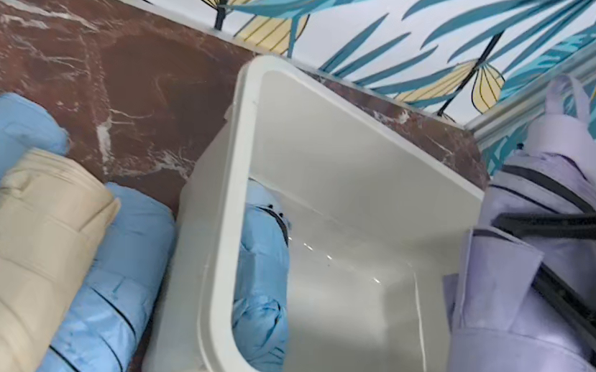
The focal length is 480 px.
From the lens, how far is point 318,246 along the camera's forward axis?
483 millimetres

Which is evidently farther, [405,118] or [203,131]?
[405,118]

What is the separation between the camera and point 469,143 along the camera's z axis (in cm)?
84.7

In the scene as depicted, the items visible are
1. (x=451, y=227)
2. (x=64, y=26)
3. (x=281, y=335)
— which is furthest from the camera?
(x=451, y=227)

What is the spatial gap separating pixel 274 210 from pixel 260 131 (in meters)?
0.07

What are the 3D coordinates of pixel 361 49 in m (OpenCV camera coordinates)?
(0.083, -0.174, 0.675)

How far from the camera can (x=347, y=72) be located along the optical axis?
71.0cm

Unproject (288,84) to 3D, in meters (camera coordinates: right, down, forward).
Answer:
(-0.008, -0.068, 0.344)

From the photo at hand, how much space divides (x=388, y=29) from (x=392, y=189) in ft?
0.98

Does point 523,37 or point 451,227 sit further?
point 523,37

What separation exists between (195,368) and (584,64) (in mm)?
770

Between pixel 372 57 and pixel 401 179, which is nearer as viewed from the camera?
pixel 401 179

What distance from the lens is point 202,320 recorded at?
0.727ft

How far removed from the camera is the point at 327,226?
0.47m

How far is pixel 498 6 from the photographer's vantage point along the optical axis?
2.207 feet

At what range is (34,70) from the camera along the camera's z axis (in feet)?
1.23

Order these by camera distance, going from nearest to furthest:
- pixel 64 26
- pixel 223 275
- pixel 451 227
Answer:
pixel 223 275 → pixel 64 26 → pixel 451 227

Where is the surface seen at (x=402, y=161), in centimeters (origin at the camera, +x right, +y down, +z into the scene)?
(8.2, -1.9, 40.6)

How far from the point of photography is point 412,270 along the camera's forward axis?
510mm

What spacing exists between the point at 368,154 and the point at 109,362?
0.24 m

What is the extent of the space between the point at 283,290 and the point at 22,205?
199 millimetres

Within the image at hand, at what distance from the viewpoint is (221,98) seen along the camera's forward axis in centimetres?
50.4

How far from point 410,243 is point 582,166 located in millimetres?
229
